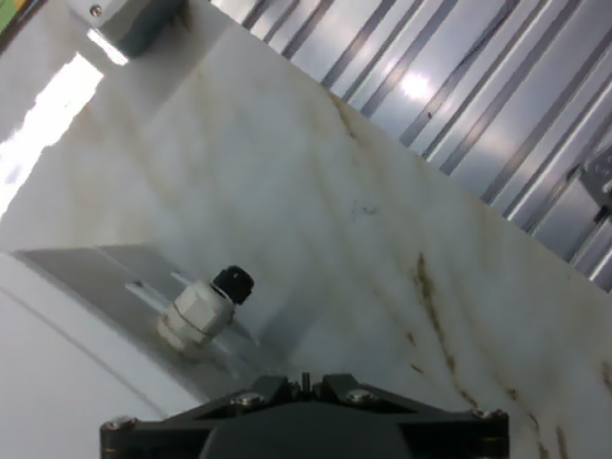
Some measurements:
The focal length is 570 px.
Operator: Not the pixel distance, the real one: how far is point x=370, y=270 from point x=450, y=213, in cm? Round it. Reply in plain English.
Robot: That's roughly 8 centimetres.
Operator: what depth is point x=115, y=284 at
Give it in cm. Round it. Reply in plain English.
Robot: 31 centimetres, roughly.
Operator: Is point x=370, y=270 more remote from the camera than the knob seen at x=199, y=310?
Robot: Yes
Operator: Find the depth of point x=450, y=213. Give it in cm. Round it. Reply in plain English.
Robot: Point x=450, y=213 sits about 45 centimetres away.
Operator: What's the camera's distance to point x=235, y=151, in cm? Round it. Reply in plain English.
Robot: Maybe 46 centimetres.
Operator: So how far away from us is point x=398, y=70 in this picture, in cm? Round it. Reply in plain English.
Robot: Estimated at 46 centimetres.
